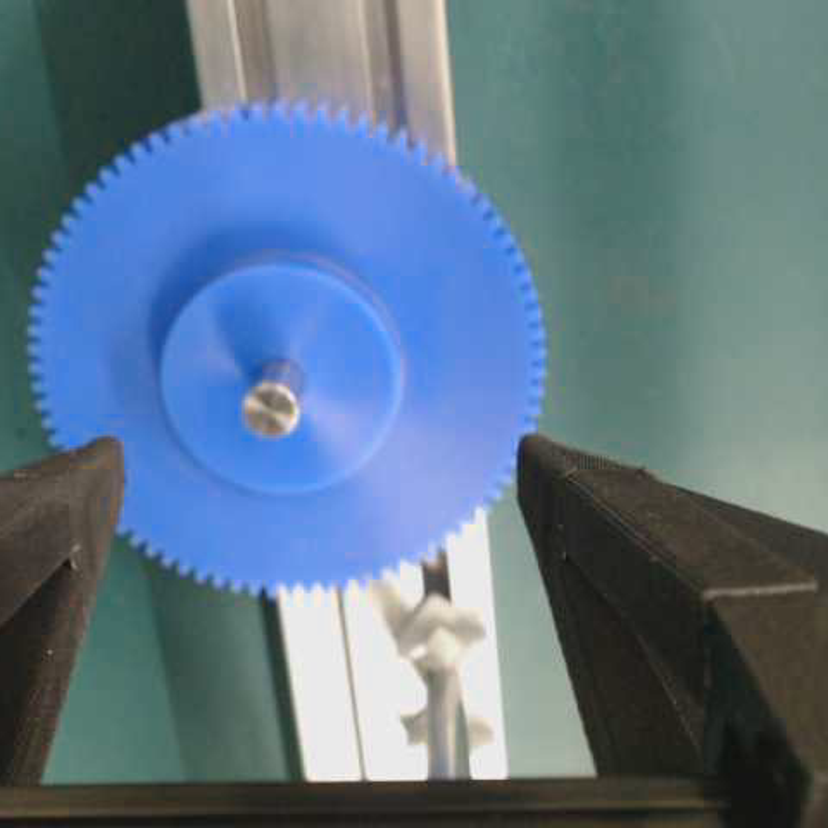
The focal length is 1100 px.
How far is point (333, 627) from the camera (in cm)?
31.1
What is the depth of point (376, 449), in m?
0.256
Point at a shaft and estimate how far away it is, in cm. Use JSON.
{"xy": [445, 742], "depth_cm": 28.9}
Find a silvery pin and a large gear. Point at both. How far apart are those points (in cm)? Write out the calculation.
Silvery pin: pixel (273, 407), depth ≈ 23.3 cm
Large gear: pixel (338, 225), depth ≈ 24.6 cm
Gap across the image ≈ 4.3 cm
Depth gap = 24.6 - 23.3 = 1.3 cm
Total distance = √(gap across the image² + depth gap²) = √(4.3² + 1.3²) = 4.5 cm
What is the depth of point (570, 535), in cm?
13.6
